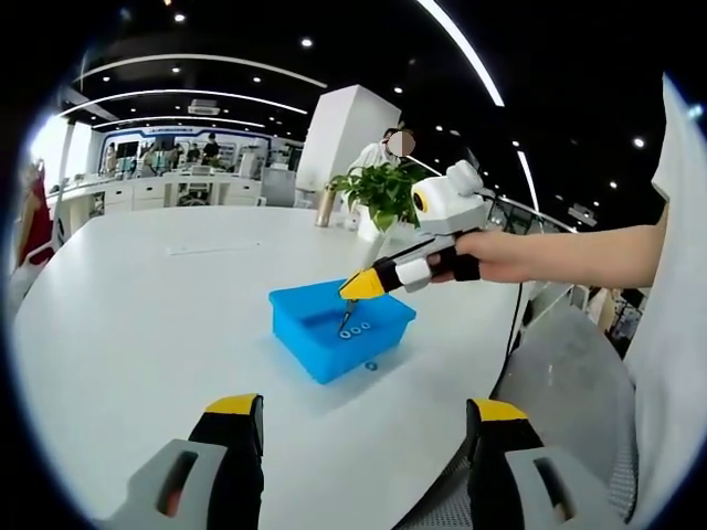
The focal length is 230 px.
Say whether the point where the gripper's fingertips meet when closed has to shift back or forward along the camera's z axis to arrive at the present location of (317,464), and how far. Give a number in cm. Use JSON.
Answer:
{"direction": "forward", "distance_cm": 3.3}

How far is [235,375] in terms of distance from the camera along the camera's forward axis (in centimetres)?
20.3

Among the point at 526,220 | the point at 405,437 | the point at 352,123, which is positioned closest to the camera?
the point at 405,437

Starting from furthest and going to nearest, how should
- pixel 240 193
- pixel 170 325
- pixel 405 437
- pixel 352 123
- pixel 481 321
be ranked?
pixel 352 123 → pixel 240 193 → pixel 481 321 → pixel 170 325 → pixel 405 437

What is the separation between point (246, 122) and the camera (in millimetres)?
4007

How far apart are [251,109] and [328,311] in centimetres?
598.0

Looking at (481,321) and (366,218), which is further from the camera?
(366,218)

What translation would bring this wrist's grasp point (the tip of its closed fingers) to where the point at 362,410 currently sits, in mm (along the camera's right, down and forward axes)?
(-9, 69, 101)

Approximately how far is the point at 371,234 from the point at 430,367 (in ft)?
2.132

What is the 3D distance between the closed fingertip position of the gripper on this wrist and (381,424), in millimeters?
120

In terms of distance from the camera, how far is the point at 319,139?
2.978 m

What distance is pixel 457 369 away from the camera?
0.316 metres

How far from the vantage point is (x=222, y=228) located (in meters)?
0.602

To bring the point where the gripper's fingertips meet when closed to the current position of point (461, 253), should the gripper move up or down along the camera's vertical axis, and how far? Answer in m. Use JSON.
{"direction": "up", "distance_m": 0.094}

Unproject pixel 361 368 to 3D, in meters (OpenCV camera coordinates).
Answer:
(-0.008, 0.100, 0.274)

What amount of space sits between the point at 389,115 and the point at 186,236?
367.4cm

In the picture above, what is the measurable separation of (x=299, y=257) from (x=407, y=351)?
352 millimetres

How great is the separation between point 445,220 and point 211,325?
30.9 centimetres

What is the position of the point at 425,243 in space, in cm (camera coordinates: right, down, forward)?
(6.9, -5.2, 27.0)

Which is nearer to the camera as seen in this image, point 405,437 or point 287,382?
point 405,437

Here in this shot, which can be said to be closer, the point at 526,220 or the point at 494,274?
the point at 494,274

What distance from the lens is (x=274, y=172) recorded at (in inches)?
94.19

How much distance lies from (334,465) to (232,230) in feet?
2.227

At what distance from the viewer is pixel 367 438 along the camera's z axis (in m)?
0.186

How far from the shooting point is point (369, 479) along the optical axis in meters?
0.146

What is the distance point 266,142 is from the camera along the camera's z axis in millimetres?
4579

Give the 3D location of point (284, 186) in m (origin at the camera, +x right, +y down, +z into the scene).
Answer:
(-1.024, -1.230, 2.512)
